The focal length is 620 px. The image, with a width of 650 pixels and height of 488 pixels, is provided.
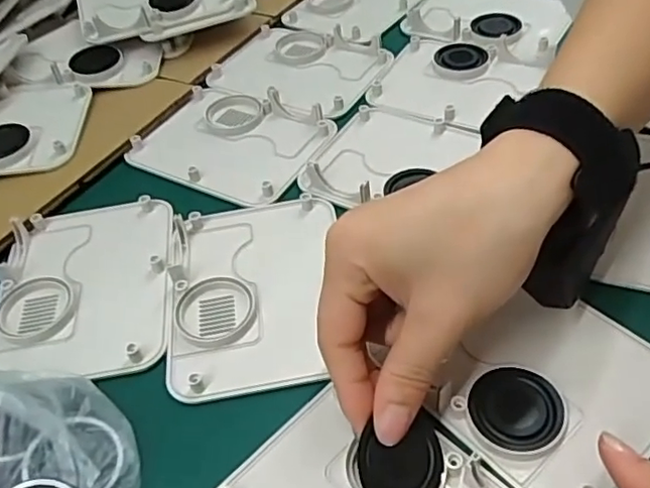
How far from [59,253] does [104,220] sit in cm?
3.3

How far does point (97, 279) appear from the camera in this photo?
0.351m

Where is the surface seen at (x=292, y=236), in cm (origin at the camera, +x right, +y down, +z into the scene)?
(-1.9, -0.4, 36.1)

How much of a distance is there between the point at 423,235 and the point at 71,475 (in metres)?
0.173

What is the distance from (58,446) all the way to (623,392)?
246 millimetres

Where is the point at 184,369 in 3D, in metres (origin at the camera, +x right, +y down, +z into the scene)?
(-0.068, 0.061, 0.302)

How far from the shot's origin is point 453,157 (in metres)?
0.393

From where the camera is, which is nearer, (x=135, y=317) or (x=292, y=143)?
(x=135, y=317)

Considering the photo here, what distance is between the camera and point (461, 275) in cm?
22.7

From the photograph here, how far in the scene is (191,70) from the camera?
1.635 feet

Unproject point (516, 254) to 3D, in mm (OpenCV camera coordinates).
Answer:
(70, 4, 224)

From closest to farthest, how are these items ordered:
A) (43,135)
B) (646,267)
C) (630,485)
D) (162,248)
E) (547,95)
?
(630,485)
(547,95)
(646,267)
(162,248)
(43,135)

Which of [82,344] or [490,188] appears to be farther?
[82,344]

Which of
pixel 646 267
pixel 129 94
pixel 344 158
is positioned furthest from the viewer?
pixel 129 94

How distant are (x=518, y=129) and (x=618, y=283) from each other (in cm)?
12.4

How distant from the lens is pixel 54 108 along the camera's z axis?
0.457 metres

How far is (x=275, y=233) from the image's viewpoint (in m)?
0.363

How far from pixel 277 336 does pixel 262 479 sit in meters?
0.071

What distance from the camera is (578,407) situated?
10.72 inches

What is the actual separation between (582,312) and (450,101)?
0.197 meters

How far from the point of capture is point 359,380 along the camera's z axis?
0.809 feet

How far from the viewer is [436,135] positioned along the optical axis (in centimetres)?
41.0

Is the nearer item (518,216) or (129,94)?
(518,216)
